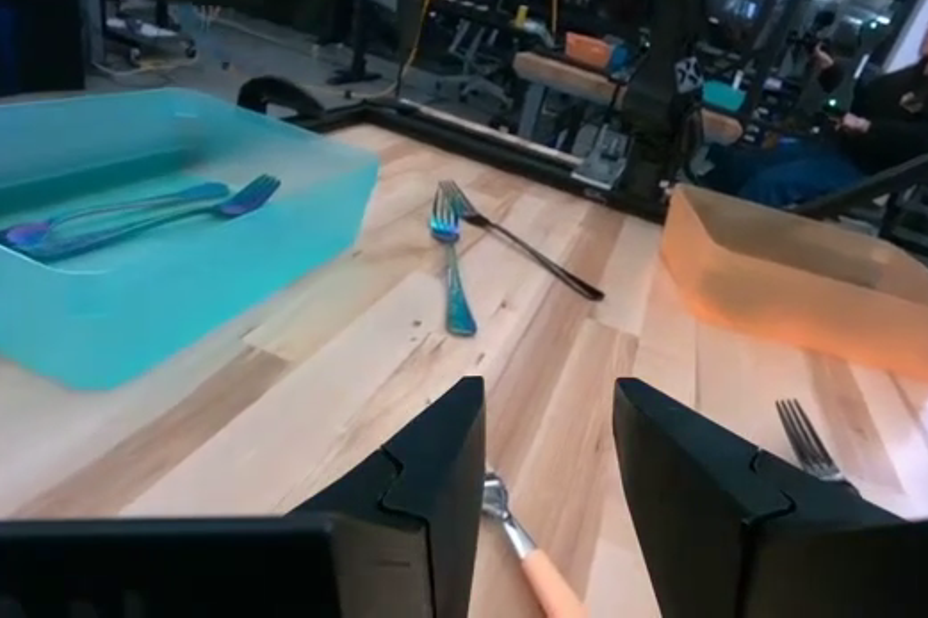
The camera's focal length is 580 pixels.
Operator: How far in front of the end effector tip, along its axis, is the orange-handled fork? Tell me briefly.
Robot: The orange-handled fork: 0.07m.
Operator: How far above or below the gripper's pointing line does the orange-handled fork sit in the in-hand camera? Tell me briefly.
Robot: Jog 0.12m down.
